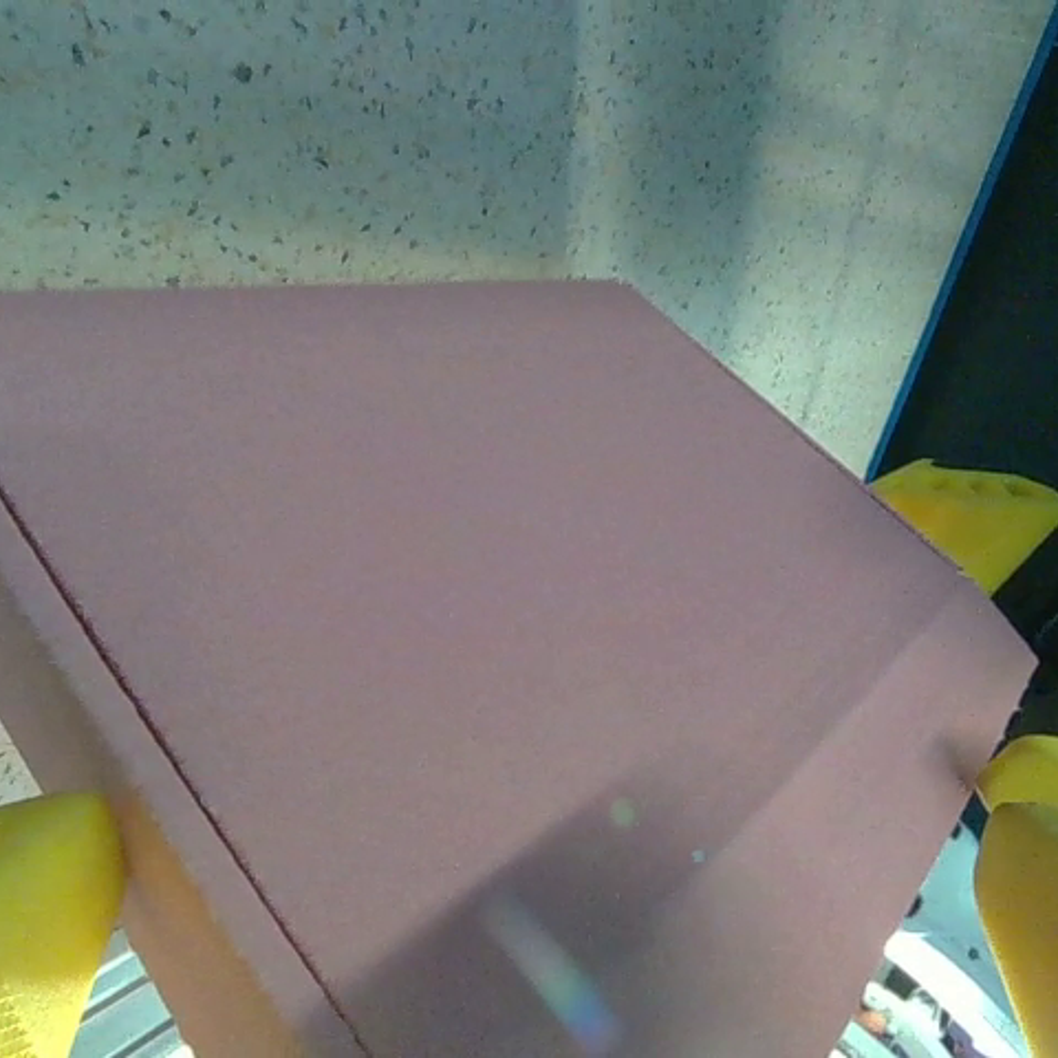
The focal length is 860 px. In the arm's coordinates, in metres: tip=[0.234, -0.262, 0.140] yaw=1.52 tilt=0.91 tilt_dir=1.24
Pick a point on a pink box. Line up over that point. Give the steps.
Pink box: pixel (477, 655)
Where the gripper would land: (497, 807)
Gap right in the image ≈ 0.015 m (measured in the arm's xy plane; from this camera angle, the point appears left of the landing spot)
Gap up in the image ≈ 0.001 m
Image right, in the arm's axes = (cos(yaw), sin(yaw)) = (cos(1.52), sin(1.52)) = (0.051, 0.999)
Image up, in the arm's axes = (-sin(yaw), cos(yaw)) = (-0.999, 0.051)
Move = gap right × image right + gap up × image up = 0.015 × (0.051, 0.999) + 0.001 × (-0.999, 0.051) = (0.000, 0.015) m
New position = tip + move = (0.234, -0.262) + (0.000, 0.015) = (0.234, -0.247) m
Length of the move = √(0.000² + 0.015²) = 0.015 m
Lined up before the move (within 0.02 m)? 0.015 < 0.02, so yes
